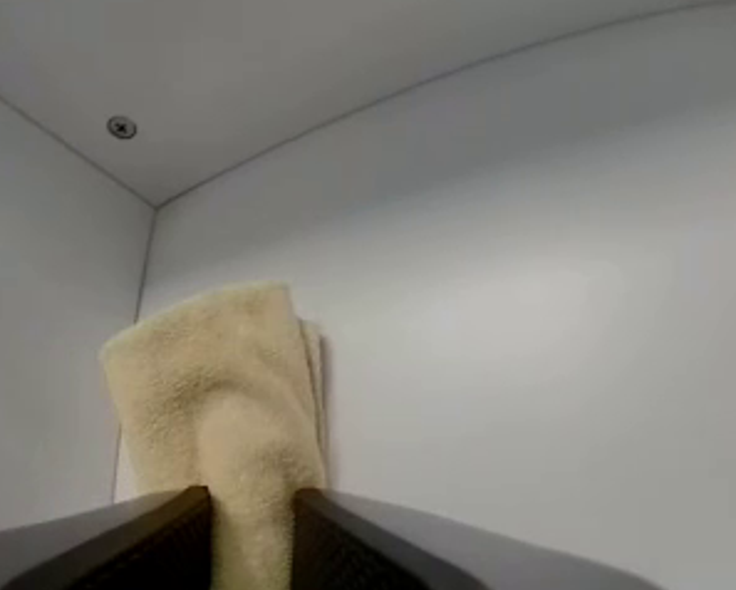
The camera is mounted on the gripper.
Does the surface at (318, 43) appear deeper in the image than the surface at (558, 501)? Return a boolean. True
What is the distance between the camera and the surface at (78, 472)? Roughly 5 inches.
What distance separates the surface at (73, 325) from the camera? Roughly 5 inches.
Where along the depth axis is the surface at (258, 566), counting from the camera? Roughly 4 inches.
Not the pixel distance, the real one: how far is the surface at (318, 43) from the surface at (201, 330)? Roughly 5 inches.
